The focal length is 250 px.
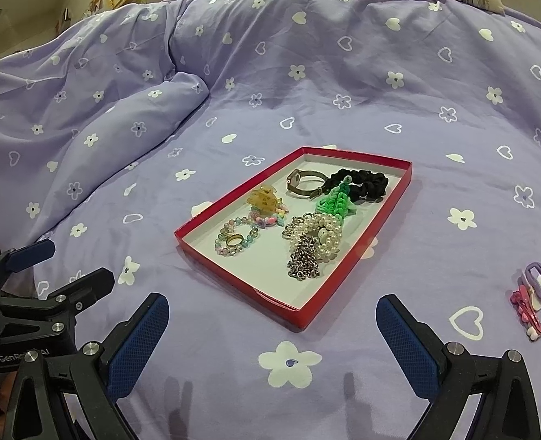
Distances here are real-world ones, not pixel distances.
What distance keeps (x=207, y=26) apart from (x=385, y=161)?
0.70 meters

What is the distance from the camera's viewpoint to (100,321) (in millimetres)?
235

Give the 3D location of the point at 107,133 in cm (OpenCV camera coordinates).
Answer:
(-43.6, -23.3, 54.2)

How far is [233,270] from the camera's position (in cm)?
27.2

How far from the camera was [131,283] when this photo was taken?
0.887ft

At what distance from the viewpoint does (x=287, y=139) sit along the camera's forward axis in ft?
1.67

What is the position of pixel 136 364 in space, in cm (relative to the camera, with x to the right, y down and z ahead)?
(-5.1, 5.5, 7.4)

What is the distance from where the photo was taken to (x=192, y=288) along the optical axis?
241 millimetres

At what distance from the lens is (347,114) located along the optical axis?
1.628ft

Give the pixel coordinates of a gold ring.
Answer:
(234, 242)

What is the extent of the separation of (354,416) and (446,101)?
57.8 cm

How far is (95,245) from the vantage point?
35.4 centimetres

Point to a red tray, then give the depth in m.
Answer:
(238, 283), 0.222 m

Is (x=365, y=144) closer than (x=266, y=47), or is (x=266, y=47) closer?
(x=365, y=144)

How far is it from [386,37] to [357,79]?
139 mm

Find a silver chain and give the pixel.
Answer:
[304, 259]

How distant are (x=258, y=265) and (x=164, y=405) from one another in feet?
0.57

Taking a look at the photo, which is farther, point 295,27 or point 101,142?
point 101,142

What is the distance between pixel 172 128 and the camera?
684 millimetres

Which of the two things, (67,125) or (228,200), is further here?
(67,125)
